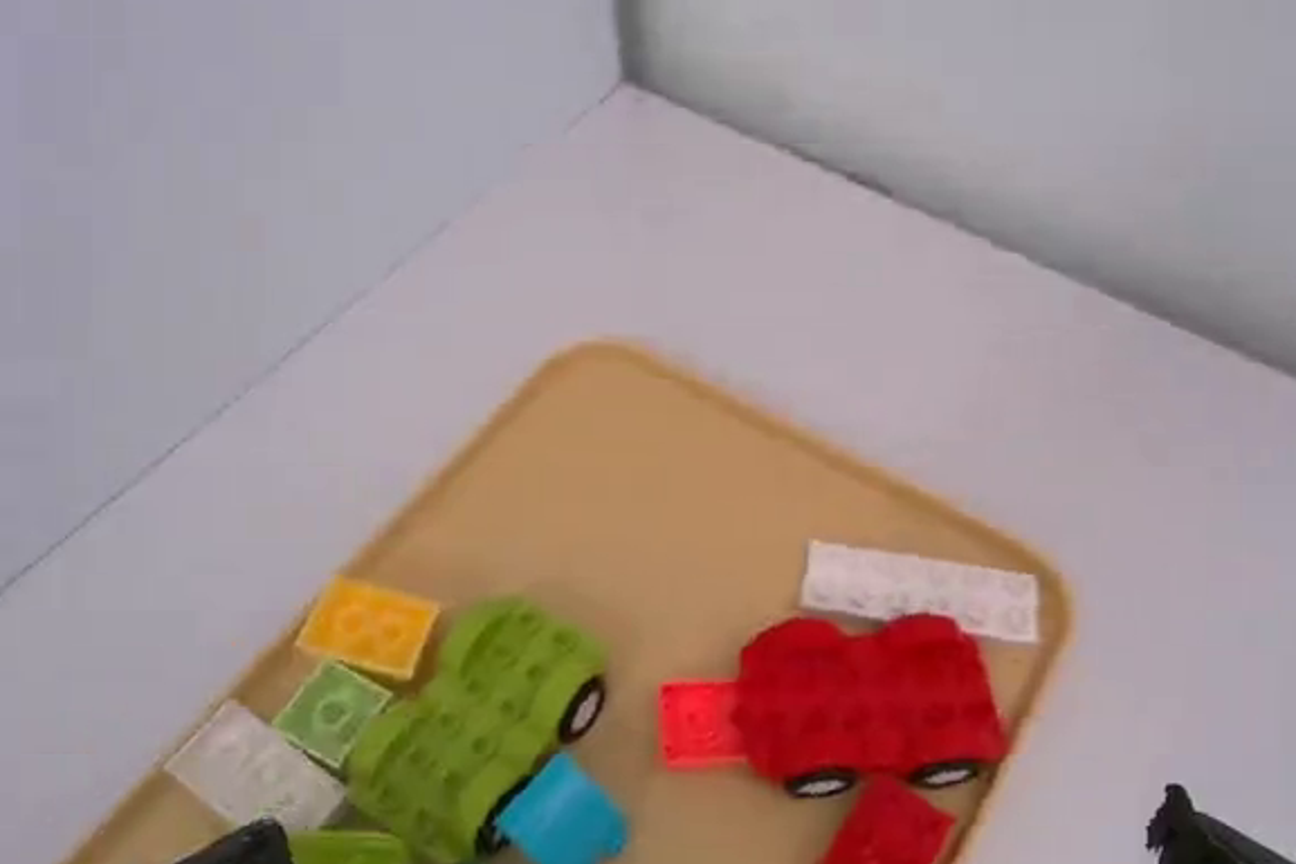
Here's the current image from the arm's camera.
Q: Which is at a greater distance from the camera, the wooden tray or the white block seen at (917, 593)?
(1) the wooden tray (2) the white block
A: 1
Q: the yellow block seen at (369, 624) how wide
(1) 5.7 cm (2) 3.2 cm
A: 2
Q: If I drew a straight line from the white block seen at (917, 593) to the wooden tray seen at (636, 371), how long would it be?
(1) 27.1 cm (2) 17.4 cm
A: 2
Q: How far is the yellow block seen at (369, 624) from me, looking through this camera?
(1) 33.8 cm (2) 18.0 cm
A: 1
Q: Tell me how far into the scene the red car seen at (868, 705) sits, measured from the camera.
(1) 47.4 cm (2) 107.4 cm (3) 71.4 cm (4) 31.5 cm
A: 4
